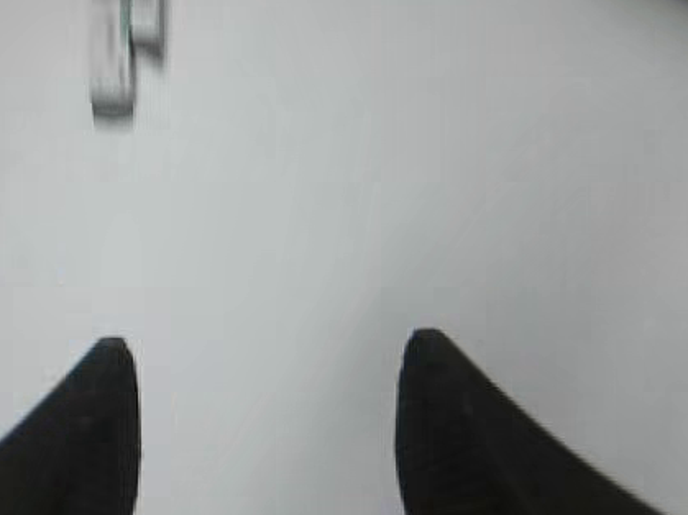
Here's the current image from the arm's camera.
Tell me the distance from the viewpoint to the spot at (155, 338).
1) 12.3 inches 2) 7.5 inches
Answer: 1
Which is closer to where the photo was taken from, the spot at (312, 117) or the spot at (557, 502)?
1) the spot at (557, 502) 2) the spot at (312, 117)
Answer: 1
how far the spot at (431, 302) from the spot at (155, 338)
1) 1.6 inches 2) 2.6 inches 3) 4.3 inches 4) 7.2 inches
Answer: 3
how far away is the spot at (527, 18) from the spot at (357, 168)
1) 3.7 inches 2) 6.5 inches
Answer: 1
